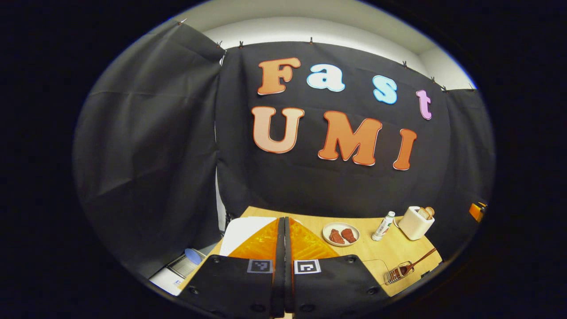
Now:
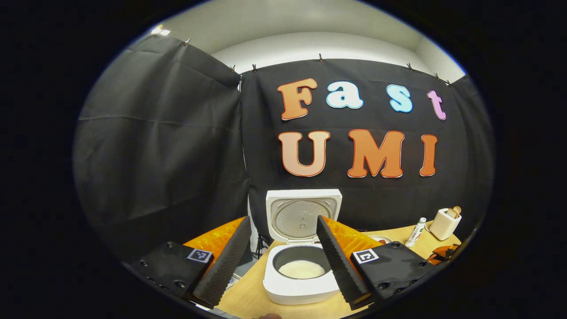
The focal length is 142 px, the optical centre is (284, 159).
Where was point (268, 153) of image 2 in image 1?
[240, 126]
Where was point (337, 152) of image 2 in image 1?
[310, 132]
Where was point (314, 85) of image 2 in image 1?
[297, 64]
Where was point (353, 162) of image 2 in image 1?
[324, 143]
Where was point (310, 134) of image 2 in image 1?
[284, 111]
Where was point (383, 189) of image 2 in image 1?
[354, 176]
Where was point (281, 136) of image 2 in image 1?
[254, 110]
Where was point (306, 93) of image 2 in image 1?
[287, 71]
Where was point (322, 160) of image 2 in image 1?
[293, 138]
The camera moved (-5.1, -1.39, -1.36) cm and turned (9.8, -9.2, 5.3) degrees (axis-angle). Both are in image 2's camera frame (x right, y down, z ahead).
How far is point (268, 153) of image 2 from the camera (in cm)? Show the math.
Same point in image 1: (240, 126)
Lens distortion: too large to triangulate
Depth by eye ~ 94.9 cm
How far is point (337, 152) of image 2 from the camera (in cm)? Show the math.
Same point in image 1: (310, 132)
Lens distortion: small
Without the rotation = (310, 132) rotated by (-9.8, 9.2, -5.3) degrees = (332, 153)
Shift in x = 332 - 337 = -5 px, too small to triangulate
Depth by eye ~ 75.9 cm
